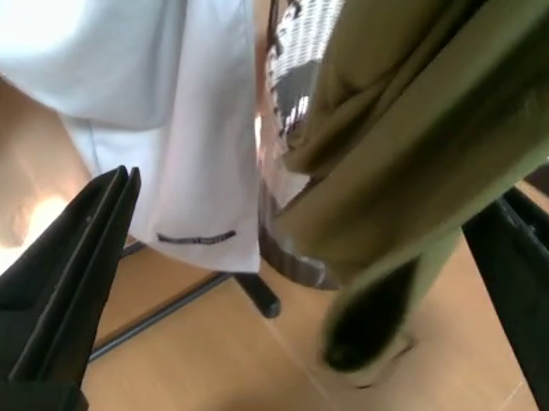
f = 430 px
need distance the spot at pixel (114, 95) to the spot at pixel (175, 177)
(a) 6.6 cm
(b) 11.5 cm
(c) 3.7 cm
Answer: (b) 11.5 cm
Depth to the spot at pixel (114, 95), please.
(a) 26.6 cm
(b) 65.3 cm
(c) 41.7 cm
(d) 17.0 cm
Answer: (c) 41.7 cm
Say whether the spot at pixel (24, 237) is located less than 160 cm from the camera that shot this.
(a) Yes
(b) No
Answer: (a) Yes
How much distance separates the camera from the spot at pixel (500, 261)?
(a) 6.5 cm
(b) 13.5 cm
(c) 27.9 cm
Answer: (b) 13.5 cm
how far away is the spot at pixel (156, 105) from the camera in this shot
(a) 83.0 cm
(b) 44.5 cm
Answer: (b) 44.5 cm
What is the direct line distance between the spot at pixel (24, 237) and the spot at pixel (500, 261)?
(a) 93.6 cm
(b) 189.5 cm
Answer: (a) 93.6 cm
